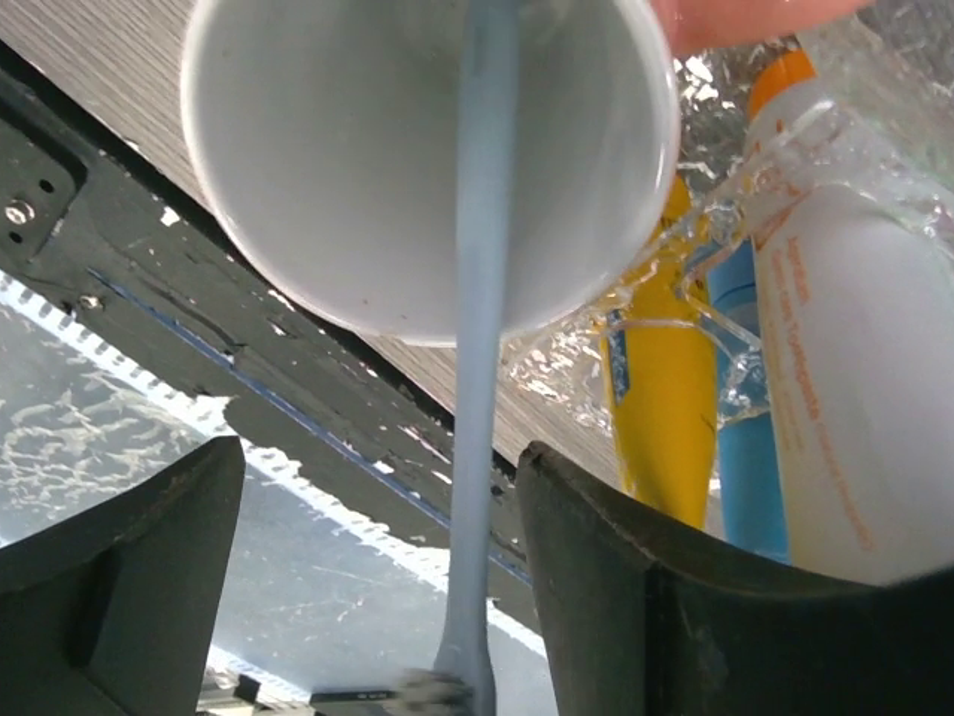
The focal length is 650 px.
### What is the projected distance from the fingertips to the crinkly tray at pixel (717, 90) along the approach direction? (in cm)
9.6 cm

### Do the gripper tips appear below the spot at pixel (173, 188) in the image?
yes

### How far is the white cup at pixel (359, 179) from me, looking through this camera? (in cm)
14.0 cm

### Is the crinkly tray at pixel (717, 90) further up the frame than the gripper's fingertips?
yes

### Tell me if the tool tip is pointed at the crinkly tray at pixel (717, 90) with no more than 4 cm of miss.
no

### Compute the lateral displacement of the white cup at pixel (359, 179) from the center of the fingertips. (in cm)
0.3 cm to the left

